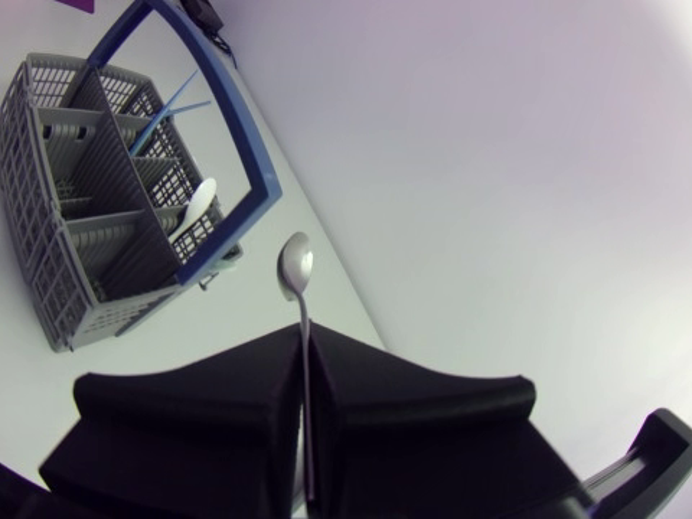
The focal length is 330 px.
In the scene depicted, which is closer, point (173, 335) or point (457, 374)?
point (173, 335)

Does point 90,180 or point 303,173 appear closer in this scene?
point 90,180

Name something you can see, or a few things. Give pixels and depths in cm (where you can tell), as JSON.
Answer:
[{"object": "handle", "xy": [304, 375]}, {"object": "basket", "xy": [78, 201], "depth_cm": 19.8}]

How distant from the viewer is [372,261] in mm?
781

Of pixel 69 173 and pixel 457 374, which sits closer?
pixel 69 173

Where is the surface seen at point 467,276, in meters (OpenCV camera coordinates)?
(0.276, 0.039, 0.706)

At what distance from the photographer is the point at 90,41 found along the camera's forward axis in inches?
13.03

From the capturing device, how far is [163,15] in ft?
0.50

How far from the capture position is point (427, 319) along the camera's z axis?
2.441ft

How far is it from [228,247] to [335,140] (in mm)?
678

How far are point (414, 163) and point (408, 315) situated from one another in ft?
1.16

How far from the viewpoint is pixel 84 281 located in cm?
12.9

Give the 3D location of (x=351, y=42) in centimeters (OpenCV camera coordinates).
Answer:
(2.9, -58.6, 75.1)

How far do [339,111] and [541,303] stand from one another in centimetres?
67.7

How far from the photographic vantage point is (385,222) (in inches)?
30.05

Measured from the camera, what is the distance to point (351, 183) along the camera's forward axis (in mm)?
785

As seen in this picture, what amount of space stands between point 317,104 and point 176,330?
70.4cm

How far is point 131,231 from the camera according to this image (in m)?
0.20
